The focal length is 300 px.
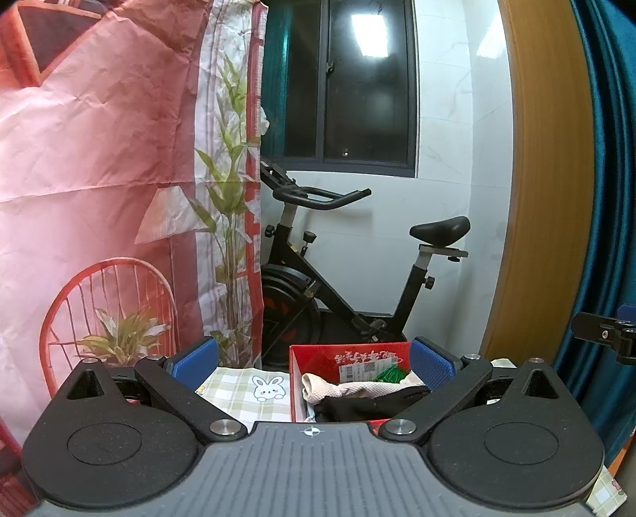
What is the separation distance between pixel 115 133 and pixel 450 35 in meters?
1.541

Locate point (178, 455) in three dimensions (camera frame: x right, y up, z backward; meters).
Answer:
(-0.027, -0.038, -0.046)

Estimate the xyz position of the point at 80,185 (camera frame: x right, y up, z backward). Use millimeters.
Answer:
(-414, 147, -392)

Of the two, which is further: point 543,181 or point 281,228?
point 281,228

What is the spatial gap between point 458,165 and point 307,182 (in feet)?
2.489

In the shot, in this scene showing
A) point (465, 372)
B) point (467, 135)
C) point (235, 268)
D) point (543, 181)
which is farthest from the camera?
point (467, 135)

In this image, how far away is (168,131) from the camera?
0.591 m

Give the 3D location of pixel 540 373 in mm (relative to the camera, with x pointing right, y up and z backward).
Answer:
(76, -35, -72)

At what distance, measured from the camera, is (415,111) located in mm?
1275

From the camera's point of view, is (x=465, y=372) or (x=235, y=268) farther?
(x=235, y=268)

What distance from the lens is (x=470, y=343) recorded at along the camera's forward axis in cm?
110.4

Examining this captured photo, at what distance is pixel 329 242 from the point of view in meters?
1.499

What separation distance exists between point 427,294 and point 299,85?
1.372 metres

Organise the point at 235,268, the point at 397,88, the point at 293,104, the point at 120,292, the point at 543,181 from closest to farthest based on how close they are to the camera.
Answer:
the point at 120,292 → the point at 543,181 → the point at 235,268 → the point at 397,88 → the point at 293,104

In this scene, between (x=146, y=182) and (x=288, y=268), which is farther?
(x=288, y=268)

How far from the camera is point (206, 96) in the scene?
27.53 inches

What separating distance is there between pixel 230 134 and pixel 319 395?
2.604 feet

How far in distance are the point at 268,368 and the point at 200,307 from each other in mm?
708

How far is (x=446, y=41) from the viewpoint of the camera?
1.060 metres

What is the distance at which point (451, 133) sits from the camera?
1.205 metres

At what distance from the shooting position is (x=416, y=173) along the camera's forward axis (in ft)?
4.337

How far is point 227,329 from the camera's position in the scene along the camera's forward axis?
995 millimetres

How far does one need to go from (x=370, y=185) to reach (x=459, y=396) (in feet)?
4.607
